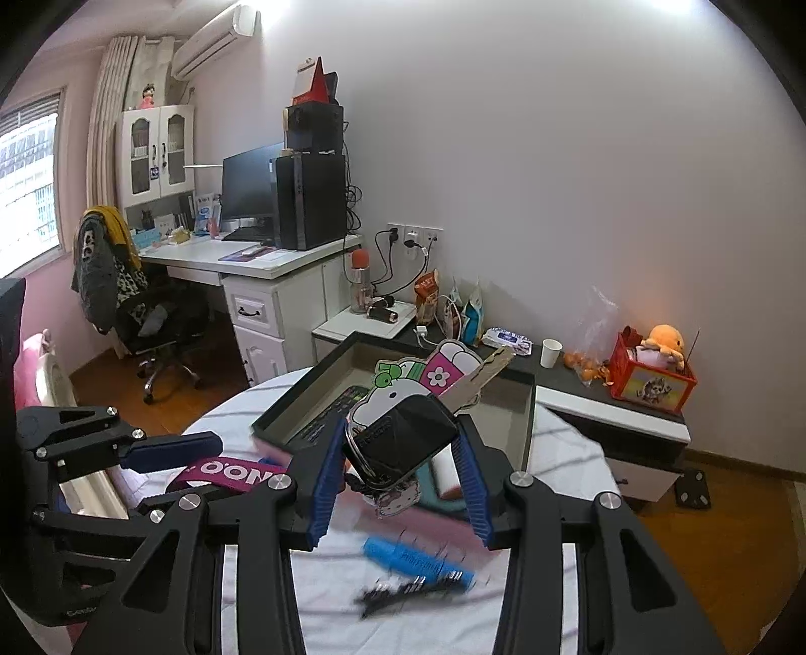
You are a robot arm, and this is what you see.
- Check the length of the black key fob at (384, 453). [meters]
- approximately 0.040 meters
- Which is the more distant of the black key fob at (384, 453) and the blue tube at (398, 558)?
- the blue tube
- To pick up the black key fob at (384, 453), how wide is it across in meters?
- approximately 0.023 meters
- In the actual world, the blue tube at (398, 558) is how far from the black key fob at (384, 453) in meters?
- approximately 0.189 meters
